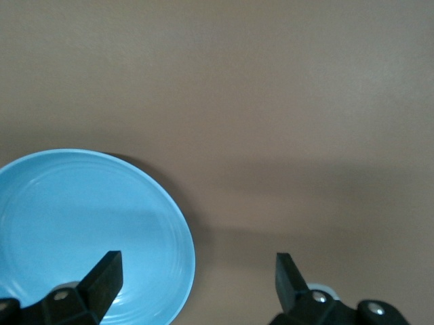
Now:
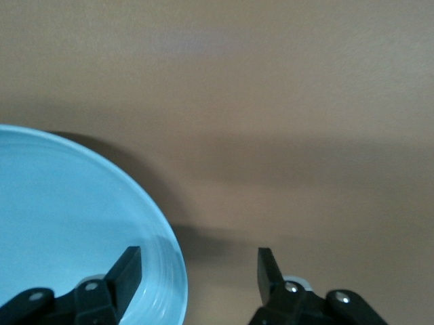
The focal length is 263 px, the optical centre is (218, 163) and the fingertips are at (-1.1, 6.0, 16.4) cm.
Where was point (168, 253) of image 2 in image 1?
[181, 239]
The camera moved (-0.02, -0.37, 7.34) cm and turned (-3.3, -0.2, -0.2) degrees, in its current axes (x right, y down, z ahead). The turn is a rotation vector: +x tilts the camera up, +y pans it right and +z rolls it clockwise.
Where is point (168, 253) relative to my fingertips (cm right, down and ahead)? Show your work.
Same point in image 1: (181, 239)
Lens distortion: small
Without the rotation = (181, 239) rotated by (3.3, 0.2, 0.2) degrees = (182, 223)
Disparity in y = 223 - 253 = -30 px
Pixels from centre = 223 - 163 = 60 px
Depth = (focal length · move down - pixels from centre · move ahead) / disparity = (263 · (-0.37) - 60 · 7.34) / (-30) = (-97.31 - 440.4) / (-30) = -537.71 / (-30) = 17.9 cm
Right of the camera = (x - centre x) · depth / focal length = (168 - 218) · 17.9 / 263 = -3.4 cm
Down from the camera = (y - centre y) · depth / focal length = (253 - 163) · 17.9 / 263 = 6.1 cm
From the fingertips = (right, down, depth) - fingertips = (-3.4, 6.1, 17.9) - (-1.1, 6.0, 16.4) = (-2.3, 0.1, 1.5) cm
Would closing now pinch that exact spot? no
